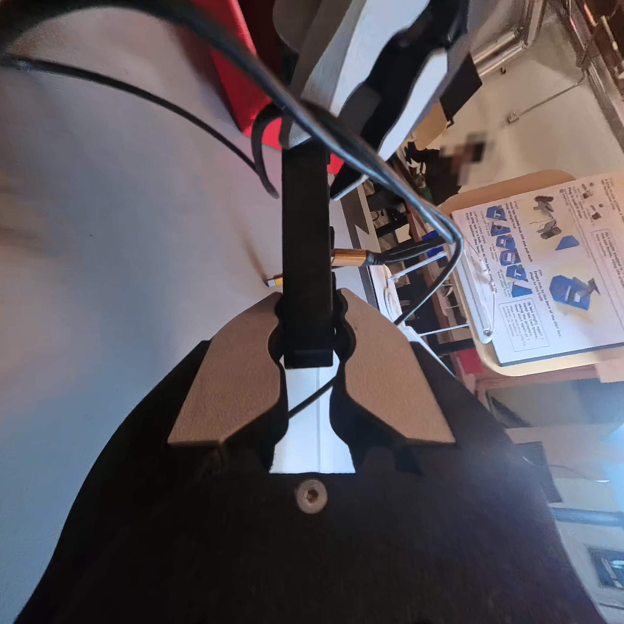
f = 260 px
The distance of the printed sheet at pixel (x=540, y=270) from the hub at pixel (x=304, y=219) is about 51.4 centimetres.
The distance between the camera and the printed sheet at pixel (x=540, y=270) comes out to 44.5 centimetres.
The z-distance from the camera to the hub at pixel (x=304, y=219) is 11.3 centimetres.
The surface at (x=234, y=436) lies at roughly 6.4 centimetres from the camera.
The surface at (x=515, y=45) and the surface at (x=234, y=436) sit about 602.7 centimetres from each other.
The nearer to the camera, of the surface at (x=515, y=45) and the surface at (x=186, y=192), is the surface at (x=186, y=192).
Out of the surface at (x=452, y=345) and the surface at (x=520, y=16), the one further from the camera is the surface at (x=520, y=16).
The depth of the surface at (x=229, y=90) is 26.5 centimetres.
